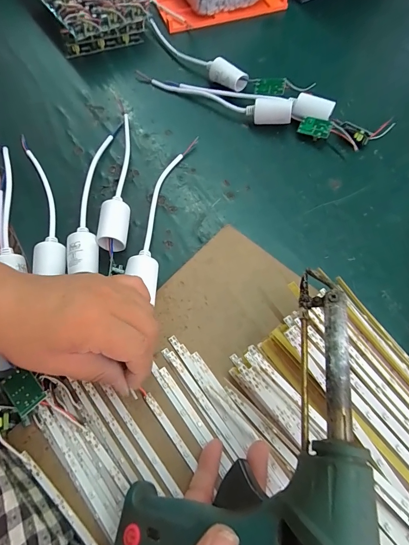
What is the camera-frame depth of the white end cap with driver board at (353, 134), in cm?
36.6
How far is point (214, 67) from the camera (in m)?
0.402
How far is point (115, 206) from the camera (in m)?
0.320
